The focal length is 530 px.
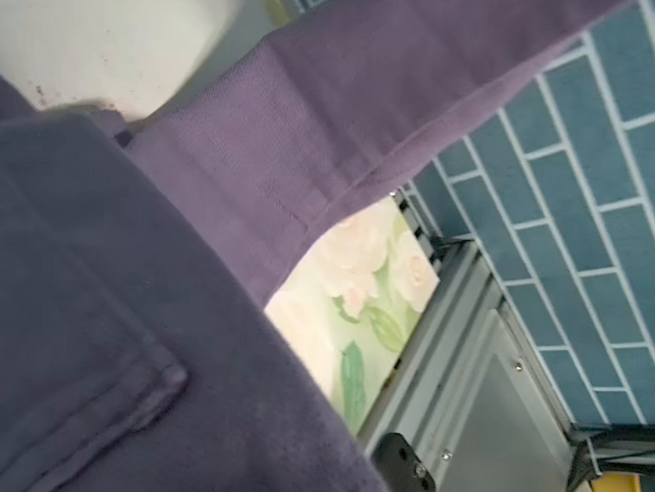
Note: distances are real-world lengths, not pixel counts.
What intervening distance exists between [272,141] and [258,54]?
0.031 metres

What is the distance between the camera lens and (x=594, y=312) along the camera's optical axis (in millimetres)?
509

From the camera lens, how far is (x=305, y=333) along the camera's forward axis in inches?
14.34

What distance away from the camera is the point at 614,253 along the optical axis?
1.492 feet

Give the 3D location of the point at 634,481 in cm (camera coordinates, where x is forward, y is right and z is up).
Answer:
(57.9, 36.5, -26.1)

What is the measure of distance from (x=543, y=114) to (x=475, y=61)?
24.8cm

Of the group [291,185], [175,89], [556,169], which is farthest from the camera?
[556,169]

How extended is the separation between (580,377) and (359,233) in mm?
346

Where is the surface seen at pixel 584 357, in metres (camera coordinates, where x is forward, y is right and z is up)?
(0.553, 0.287, -0.117)

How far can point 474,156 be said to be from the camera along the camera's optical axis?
47.3 centimetres

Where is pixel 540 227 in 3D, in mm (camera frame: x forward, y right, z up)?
(482, 204, 15)

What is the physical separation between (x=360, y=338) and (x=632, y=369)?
1.086 ft

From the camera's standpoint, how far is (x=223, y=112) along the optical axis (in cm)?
20.6

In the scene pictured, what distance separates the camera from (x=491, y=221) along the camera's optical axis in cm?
50.8

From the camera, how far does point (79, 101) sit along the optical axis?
0.287m

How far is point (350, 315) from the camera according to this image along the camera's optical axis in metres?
0.397

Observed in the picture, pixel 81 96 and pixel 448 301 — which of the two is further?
pixel 448 301

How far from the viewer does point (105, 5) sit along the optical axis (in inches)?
11.98

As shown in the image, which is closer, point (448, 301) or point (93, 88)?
point (93, 88)

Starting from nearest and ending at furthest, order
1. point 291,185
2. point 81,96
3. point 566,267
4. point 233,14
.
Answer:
point 291,185, point 81,96, point 233,14, point 566,267

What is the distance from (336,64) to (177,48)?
0.160 m

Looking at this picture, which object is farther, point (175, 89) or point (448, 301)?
point (448, 301)
